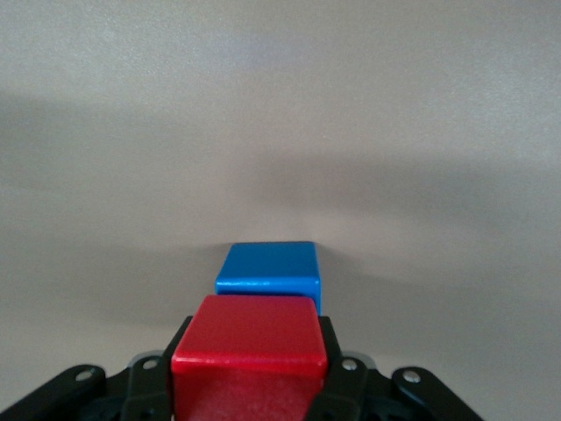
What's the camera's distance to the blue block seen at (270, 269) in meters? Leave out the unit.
0.164

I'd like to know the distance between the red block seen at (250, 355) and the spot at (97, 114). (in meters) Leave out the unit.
0.150

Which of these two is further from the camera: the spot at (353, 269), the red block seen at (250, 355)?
spot at (353, 269)

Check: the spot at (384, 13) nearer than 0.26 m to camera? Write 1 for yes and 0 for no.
1

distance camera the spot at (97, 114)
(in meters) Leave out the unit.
0.181

